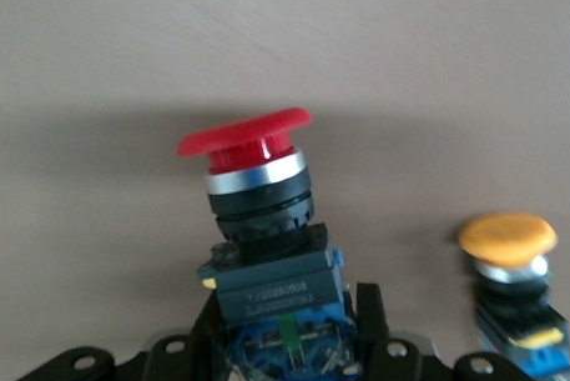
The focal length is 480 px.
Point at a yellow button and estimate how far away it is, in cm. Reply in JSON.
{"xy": [505, 240], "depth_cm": 20.4}
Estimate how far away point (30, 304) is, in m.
0.20
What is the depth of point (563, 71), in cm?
22.2
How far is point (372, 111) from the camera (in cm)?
21.1
